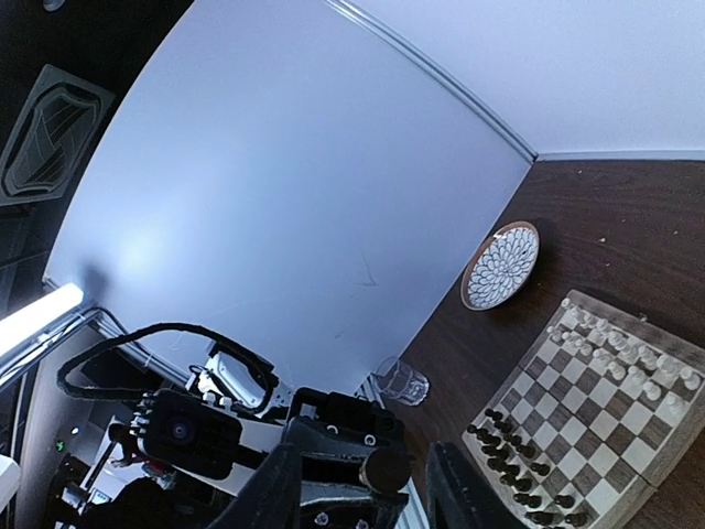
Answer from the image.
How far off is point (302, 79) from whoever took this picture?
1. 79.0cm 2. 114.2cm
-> 1.
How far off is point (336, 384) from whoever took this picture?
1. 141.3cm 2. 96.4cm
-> 2.
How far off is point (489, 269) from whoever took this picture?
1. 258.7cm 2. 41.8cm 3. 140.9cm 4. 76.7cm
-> 4.
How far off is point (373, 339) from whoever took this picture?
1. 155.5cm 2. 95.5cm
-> 2.
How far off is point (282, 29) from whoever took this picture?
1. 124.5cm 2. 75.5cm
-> 2.
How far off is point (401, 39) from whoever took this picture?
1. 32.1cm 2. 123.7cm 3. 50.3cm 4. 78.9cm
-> 4.
